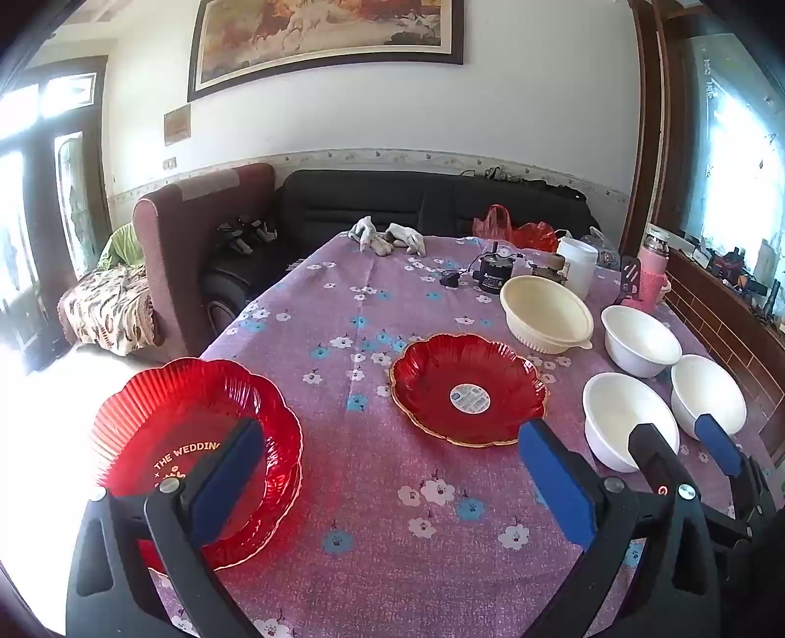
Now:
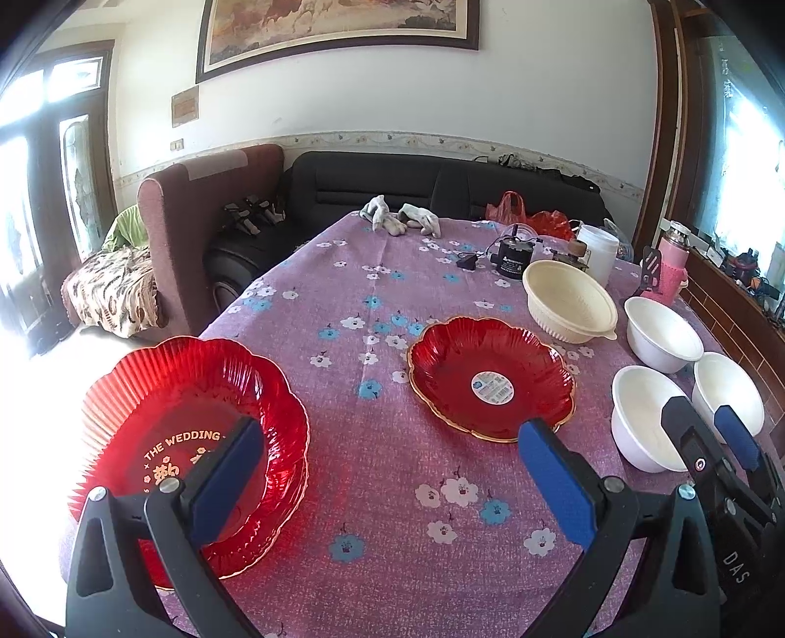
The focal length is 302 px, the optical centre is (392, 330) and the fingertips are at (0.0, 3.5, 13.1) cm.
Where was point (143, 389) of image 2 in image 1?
[151, 406]
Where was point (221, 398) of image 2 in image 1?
[224, 413]
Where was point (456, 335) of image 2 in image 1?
[436, 351]
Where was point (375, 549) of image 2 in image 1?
[362, 542]
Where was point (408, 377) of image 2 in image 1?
[390, 391]
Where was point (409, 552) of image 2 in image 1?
[393, 545]
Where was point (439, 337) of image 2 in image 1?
[420, 353]
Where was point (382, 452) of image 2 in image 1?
[368, 458]
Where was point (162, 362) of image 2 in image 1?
[168, 381]
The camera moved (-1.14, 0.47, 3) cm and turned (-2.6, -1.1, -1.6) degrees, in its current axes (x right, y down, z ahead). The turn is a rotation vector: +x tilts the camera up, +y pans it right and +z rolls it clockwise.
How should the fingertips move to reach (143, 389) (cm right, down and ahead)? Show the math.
Same point in image 1: (151, 406)
Lens distortion: too large to triangulate
Estimated depth ≈ 20.3 cm
Right of the camera ≈ -22.7 cm
Down from the camera ≈ 5.4 cm
From the fingertips = (right, down, depth) - fingertips = (-22.7, 5.4, 20.3) - (0.0, 3.5, 13.1) = (-22.7, 1.9, 7.2) cm
Is that point where the fingertips would close? no
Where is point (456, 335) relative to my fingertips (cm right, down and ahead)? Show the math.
Same point in image 1: (436, 351)
Lens distortion: small
Without the rotation = (436, 351) rotated by (2.6, 1.1, 1.6) degrees = (441, 339)
Parallax in x = 441 - 456 = -15 px
Pixels from centre = 441 - 392 = 49 px
Depth = (focal length × move right - pixels from centre × move ahead) / parallax = (302 × (-1.14) - 49 × 3) / (-15) = (-344.28 - 147) / (-15) = -491.28 / (-15) = 32.8 cm
Right of the camera ≈ 7.1 cm
Down from the camera ≈ 0.6 cm
From the fingertips = (right, down, depth) - fingertips = (7.1, 0.6, 32.8) - (0.0, 3.5, 13.1) = (7.1, -2.9, 19.7) cm
Is that point where the fingertips would close? no
